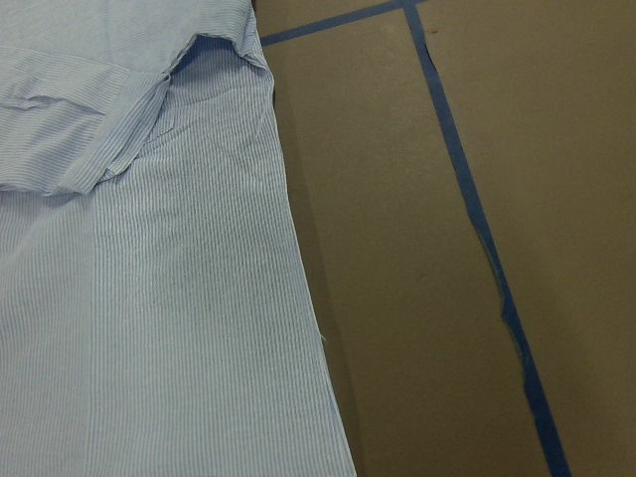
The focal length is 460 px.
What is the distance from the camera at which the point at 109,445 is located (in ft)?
0.929

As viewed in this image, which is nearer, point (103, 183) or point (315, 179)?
point (315, 179)

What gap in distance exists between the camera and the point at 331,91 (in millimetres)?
348

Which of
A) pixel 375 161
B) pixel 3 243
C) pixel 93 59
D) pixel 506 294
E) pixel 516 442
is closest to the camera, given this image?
pixel 516 442

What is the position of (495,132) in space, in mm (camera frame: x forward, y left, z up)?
(311, -119, 71)

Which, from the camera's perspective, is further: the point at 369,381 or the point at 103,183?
the point at 103,183

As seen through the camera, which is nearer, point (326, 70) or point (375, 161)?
point (375, 161)

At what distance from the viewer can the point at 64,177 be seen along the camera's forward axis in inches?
13.86

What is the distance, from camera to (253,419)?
0.902 feet

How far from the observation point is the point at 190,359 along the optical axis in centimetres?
29.5

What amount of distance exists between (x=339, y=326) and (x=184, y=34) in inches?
10.29

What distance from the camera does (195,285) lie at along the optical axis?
312mm

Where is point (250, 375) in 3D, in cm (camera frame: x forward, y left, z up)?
(28.5, 4.2, -8.6)

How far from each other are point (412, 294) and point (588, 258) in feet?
0.344

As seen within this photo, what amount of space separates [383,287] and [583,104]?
0.182m

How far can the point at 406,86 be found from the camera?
13.24 inches

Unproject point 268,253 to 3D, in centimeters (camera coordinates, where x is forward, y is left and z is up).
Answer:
(31.1, 3.4, -1.1)

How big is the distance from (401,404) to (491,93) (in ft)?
0.713

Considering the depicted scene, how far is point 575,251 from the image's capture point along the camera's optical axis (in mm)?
274

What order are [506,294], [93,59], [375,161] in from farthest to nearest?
[93,59] > [375,161] > [506,294]

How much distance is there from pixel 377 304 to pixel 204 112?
20.3 cm

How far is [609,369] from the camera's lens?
24.9 cm

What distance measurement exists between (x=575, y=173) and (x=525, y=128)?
0.044 m
